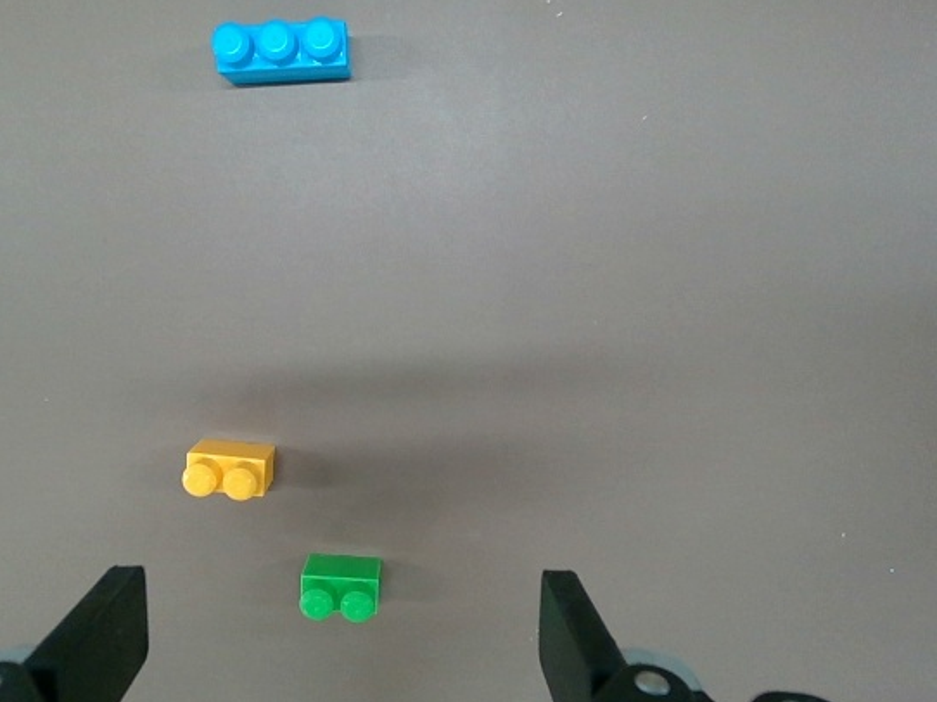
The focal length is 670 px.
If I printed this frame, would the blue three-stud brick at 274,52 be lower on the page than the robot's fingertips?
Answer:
No.
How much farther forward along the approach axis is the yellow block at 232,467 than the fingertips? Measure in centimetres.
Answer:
Still 34.7 cm.
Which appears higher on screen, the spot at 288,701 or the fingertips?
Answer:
In the shot, the fingertips appear higher than the spot at 288,701.
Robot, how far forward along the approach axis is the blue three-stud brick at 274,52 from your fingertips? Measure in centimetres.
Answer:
31.7 cm along the approach axis.
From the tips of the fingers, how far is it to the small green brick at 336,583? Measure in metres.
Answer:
The fingertips are 0.395 m from the small green brick at 336,583.
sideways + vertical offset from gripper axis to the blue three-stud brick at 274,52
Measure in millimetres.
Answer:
The sideways and vertical offset from the gripper's axis to the blue three-stud brick at 274,52 is 70 mm left and 228 mm up.
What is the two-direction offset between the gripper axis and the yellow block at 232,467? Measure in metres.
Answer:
To center the yellow block at 232,467 on the tool axis, the gripper moves 0.111 m left and 0.073 m down.
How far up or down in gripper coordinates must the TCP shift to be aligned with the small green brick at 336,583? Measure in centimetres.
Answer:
The up/down move of the end effector in its own frame that lines it up with the small green brick at 336,583 is 16.9 cm down.
